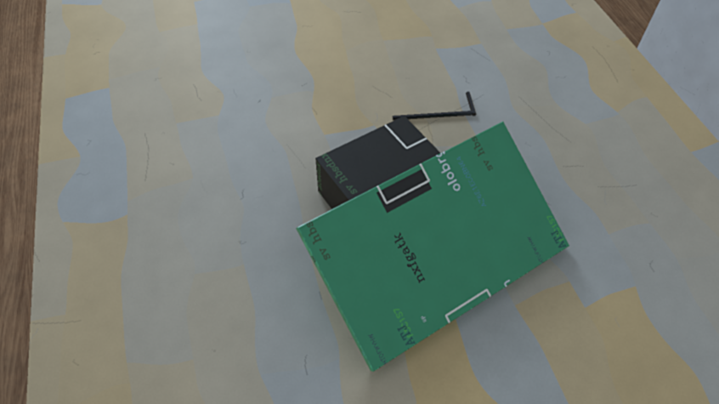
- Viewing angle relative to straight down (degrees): 37
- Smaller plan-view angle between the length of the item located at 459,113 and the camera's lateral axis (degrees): 5
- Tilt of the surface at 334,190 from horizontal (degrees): 90
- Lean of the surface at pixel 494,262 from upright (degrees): 59
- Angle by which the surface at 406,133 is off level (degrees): 0
